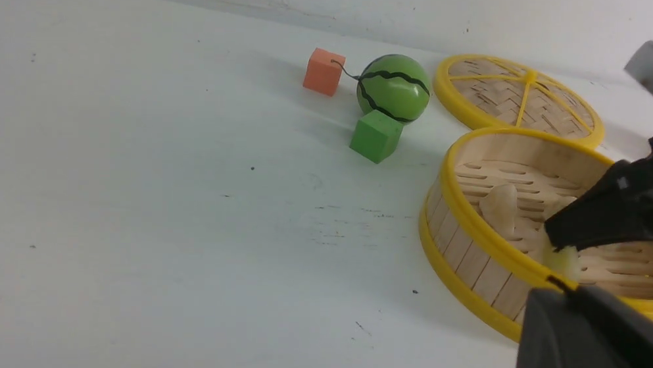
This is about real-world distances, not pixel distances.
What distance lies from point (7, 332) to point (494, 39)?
73.2cm

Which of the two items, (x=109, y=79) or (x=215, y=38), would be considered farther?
(x=215, y=38)

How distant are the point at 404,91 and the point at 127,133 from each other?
0.267m

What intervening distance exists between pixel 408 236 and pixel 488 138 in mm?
131

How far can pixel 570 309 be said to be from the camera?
104 mm

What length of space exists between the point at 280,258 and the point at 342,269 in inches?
1.90

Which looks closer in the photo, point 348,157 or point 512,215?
point 512,215

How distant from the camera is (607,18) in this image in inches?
33.60

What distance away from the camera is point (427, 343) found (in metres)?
0.418

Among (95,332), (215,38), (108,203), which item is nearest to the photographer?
(95,332)

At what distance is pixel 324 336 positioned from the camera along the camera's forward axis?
400 mm

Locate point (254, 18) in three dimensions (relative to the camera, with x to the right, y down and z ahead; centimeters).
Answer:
(-9.7, -22.3, 79.9)

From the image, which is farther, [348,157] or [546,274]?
[348,157]

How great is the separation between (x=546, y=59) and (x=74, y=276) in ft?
2.450

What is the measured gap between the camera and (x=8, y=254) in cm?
39.2

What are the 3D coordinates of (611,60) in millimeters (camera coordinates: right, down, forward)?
(432, -188, 900)

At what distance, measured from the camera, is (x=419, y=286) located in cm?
46.1

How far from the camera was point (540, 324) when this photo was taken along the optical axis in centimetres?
10.4

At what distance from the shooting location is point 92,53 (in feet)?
2.030

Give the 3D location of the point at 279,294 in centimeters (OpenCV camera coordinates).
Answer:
(-3.3, 7.8, 42.0)

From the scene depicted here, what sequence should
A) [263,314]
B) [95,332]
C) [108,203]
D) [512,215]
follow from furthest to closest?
[512,215] → [108,203] → [263,314] → [95,332]

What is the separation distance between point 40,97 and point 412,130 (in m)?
0.373

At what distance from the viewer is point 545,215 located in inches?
20.65
